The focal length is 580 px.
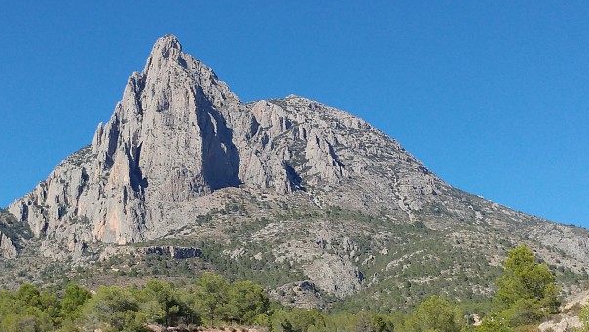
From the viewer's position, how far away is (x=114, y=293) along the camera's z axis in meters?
48.7

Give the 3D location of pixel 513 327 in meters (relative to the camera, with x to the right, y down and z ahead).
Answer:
(15.14, 11.29, 41.05)

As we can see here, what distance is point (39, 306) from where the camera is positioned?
54.3 metres

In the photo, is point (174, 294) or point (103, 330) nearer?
point (103, 330)

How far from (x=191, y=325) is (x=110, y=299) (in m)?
17.7

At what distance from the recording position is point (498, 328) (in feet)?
138

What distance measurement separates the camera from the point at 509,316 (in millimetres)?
41621

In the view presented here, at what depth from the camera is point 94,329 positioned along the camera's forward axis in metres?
45.8

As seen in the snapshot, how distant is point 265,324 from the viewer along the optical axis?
7019 centimetres

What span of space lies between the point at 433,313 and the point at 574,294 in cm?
1127

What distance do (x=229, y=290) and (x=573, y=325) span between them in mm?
49819

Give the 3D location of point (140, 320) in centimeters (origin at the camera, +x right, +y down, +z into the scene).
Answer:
(-1284, 1292, 4711)

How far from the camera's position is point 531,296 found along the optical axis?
42.6m

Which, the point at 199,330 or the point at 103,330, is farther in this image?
the point at 199,330

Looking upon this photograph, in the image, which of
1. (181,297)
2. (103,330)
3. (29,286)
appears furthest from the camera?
(181,297)

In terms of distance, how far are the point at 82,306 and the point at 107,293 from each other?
20.6ft

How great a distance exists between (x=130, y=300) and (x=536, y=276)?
32847 millimetres

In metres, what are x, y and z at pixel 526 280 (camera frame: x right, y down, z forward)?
(16.67, 8.38, 43.03)

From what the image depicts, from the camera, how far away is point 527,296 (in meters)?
42.8

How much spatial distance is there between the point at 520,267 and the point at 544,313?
5100 millimetres

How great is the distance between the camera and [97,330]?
46.1 m

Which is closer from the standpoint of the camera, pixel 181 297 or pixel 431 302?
pixel 431 302

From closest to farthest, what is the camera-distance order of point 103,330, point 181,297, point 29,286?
point 103,330 → point 29,286 → point 181,297
